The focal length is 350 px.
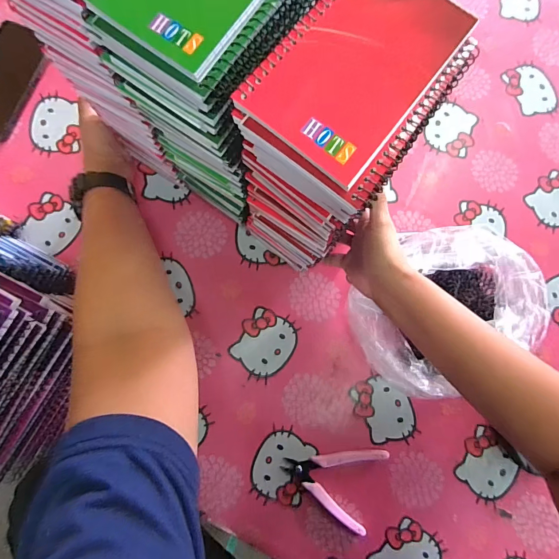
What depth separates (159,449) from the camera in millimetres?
204

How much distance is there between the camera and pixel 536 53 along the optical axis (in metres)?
0.538

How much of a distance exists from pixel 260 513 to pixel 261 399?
131 mm

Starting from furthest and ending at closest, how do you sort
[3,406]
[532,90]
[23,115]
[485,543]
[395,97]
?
1. [532,90]
2. [23,115]
3. [485,543]
4. [3,406]
5. [395,97]

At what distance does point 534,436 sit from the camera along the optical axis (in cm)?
28.6

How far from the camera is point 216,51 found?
0.201 m

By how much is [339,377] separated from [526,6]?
640 millimetres

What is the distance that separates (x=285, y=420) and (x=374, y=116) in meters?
0.365

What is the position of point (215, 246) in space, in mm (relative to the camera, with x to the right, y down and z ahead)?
(-85, -45, 470)

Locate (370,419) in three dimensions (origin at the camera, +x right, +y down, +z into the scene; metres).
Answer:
(0.114, 0.177, 0.445)

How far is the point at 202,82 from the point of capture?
0.202 metres

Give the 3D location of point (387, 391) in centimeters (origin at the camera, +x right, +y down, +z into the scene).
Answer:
(13.9, 14.3, 45.2)

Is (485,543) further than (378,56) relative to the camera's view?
Yes

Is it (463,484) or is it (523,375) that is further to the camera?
(463,484)

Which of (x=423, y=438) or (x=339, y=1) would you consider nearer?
(x=339, y=1)

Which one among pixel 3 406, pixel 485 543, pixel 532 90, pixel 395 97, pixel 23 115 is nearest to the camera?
pixel 395 97

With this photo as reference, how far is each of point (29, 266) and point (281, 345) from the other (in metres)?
0.299

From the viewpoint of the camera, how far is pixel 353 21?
206 millimetres

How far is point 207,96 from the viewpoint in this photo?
20.7 cm

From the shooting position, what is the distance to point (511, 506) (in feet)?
1.439

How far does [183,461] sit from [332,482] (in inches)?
11.26

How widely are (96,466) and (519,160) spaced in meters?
0.607

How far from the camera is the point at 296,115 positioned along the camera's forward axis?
0.642 feet
